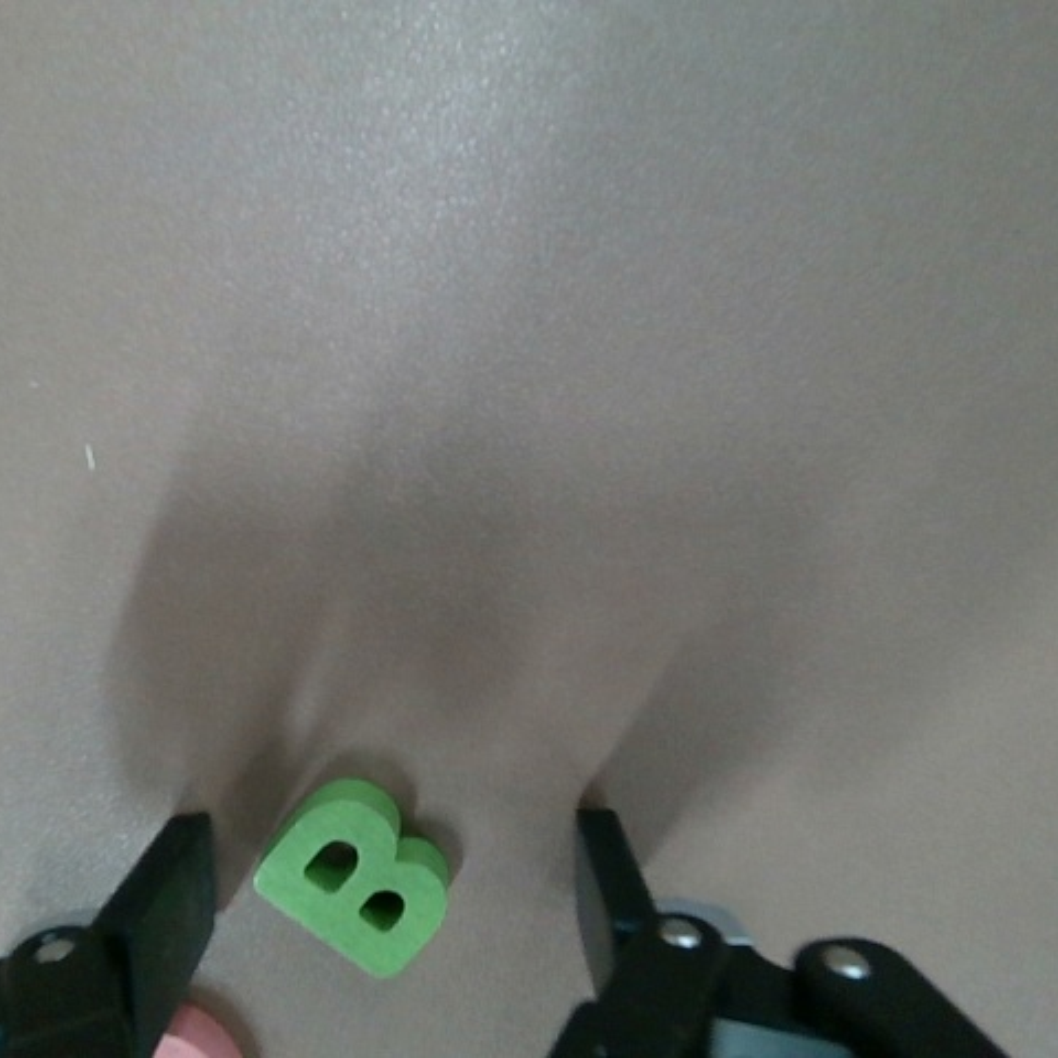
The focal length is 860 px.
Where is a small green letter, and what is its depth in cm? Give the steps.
Location: (364, 887)
Opposite edges: (291, 819), (435, 931)
Span in the image = sqrt((435 - 291)^2 + (931 - 819)^2) = 182 px
Physical span ≈ 3.2 cm
Distance = focal length * physical span / span in the image = 860 * 3.2 / 182 = 15.1 cm
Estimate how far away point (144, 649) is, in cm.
14.5
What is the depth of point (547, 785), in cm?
14.9
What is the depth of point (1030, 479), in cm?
14.1
